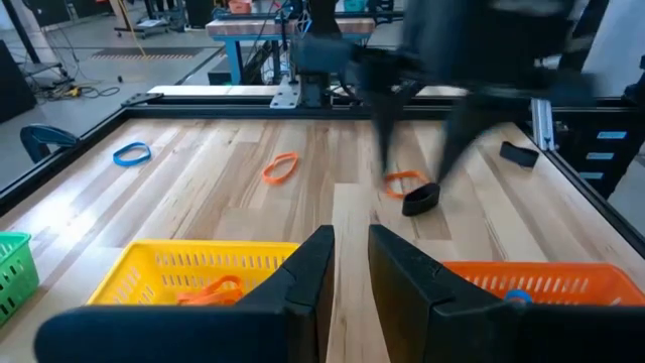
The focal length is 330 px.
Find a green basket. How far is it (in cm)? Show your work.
Position in the image: (18, 273)
Edges: (19, 233), (19, 308)
Size in the image = 308 - 233 = 75 px
True size ≈ 6.7 cm
Depth = focal length * true size / size in the image = 330 * 6.7 / 75 = 29.5 cm
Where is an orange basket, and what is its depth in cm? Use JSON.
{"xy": [567, 283], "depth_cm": 25.2}
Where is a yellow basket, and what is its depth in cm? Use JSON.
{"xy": [162, 268], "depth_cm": 28.9}
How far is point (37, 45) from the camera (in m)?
3.731
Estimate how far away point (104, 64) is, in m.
3.958
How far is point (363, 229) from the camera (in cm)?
36.9
